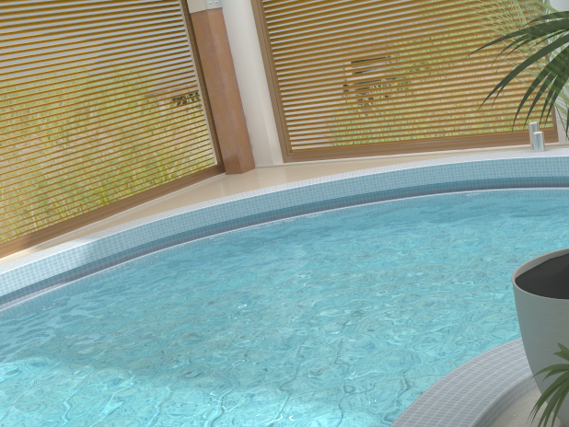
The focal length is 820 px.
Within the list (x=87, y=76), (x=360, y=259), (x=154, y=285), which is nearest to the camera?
(x=360, y=259)

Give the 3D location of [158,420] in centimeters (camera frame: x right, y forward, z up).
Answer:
(-72, 472, -119)

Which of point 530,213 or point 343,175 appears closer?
point 530,213

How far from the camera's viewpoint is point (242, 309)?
20.9 feet

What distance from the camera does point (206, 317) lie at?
6.35 meters

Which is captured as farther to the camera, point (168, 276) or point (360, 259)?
point (168, 276)

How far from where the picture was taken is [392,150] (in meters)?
10.3

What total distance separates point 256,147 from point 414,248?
4.71 metres

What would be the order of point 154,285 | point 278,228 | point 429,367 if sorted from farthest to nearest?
point 278,228, point 154,285, point 429,367

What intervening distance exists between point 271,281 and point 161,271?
149cm

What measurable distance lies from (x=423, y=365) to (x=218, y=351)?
1541 mm

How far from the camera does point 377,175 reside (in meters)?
8.95

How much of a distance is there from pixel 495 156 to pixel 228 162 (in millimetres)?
4102

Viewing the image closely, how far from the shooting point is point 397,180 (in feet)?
29.2

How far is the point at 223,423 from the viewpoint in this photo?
4500 mm

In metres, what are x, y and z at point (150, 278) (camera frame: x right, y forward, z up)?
(-1.27, 7.83, -0.62)

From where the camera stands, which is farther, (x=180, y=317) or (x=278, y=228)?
(x=278, y=228)

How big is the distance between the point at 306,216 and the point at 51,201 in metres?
8.26

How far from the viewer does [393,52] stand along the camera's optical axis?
33.5 ft

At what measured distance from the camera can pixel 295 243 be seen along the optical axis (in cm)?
802

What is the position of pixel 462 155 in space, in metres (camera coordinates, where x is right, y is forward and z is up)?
(2.07, 9.41, 0.68)

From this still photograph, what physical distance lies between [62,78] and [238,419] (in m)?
12.2

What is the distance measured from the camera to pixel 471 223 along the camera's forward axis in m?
7.46
